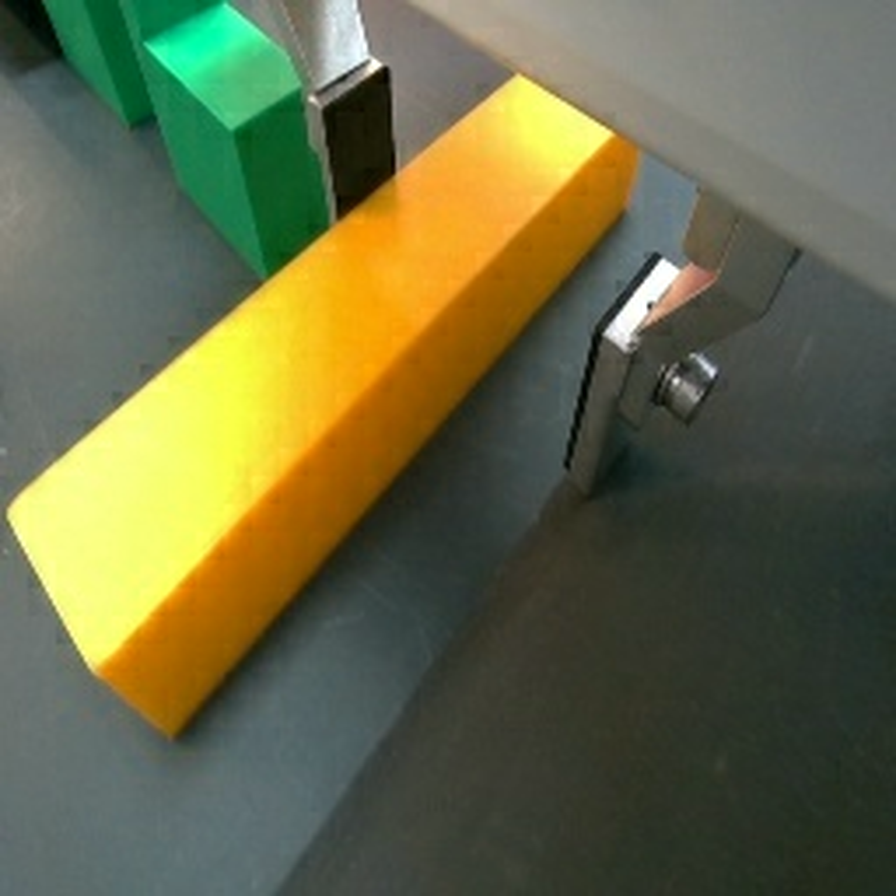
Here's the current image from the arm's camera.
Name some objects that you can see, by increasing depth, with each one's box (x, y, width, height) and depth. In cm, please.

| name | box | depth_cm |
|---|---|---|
| yellow rectangular block | [10, 77, 627, 658] | 10.7 |
| green block | [144, 4, 185, 272] | 15.7 |
| green block | [46, 0, 108, 126] | 20.5 |

